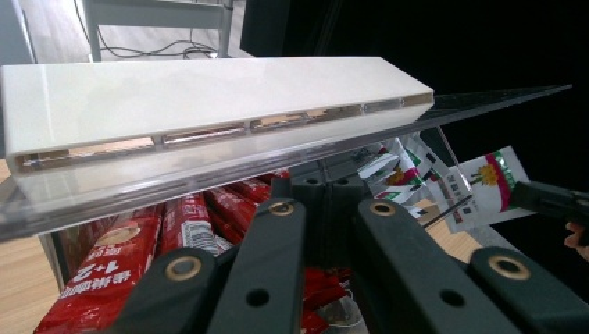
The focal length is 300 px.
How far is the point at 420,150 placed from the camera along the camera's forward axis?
0.810ft

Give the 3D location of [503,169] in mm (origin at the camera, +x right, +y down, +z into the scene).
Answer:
(198, 2, 284)

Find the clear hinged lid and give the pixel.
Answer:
(485, 105)

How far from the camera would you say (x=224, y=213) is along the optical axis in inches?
5.76

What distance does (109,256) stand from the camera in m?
0.103

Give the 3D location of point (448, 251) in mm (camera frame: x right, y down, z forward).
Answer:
(245, 134, 479)

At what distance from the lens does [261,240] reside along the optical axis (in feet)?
0.223

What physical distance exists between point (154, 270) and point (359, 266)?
5.1 centimetres

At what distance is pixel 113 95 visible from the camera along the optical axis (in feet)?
0.453

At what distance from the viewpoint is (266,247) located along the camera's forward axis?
6.5 cm

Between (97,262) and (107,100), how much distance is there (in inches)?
2.85

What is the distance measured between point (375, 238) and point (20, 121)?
0.132 meters

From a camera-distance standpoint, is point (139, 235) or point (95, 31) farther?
point (95, 31)

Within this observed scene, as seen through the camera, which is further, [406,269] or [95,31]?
[95,31]

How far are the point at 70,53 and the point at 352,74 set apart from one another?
2.086m

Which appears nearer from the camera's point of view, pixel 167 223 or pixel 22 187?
pixel 22 187

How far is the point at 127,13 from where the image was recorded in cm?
157.1

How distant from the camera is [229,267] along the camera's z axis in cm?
6.8
